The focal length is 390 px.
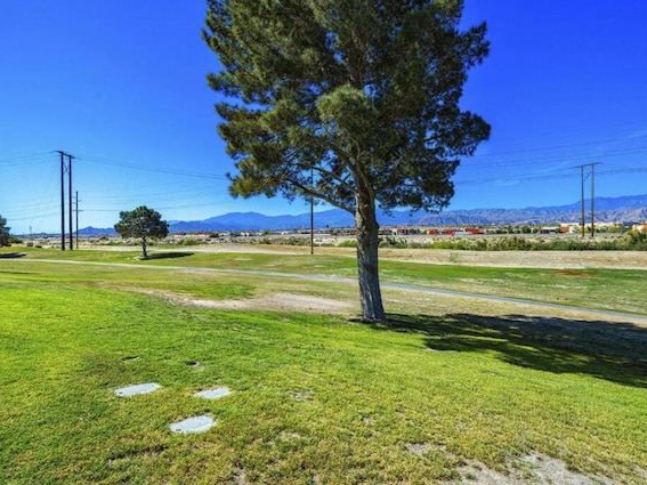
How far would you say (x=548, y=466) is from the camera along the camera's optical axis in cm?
430

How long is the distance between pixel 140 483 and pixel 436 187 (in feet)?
39.5

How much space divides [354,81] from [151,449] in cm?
1194

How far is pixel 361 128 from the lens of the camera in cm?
1053

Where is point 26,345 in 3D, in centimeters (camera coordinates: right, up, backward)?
(-519, -180, -694)

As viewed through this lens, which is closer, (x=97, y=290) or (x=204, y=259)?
(x=97, y=290)

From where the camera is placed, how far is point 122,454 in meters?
3.91

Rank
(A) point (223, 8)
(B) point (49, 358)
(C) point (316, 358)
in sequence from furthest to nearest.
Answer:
1. (A) point (223, 8)
2. (C) point (316, 358)
3. (B) point (49, 358)

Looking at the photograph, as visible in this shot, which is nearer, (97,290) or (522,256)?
(97,290)

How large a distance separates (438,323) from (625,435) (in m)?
10.5

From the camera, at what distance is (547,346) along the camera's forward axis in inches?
505

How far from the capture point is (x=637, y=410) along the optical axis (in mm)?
6357

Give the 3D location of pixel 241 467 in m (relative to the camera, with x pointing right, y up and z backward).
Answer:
(-0.80, -2.20, -3.83)

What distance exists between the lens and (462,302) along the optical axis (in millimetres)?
21240

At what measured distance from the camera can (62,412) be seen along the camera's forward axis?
462 centimetres

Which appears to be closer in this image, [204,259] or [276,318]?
[276,318]

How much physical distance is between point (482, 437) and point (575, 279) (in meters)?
30.7

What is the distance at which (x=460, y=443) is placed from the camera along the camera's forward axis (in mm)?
4539

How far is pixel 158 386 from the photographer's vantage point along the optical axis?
5.63m

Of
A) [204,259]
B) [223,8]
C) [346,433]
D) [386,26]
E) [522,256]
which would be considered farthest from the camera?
[204,259]

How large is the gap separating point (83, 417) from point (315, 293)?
1696 cm

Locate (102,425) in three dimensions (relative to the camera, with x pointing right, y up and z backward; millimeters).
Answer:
(-2464, -2035, -4400)

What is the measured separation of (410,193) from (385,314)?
503 centimetres
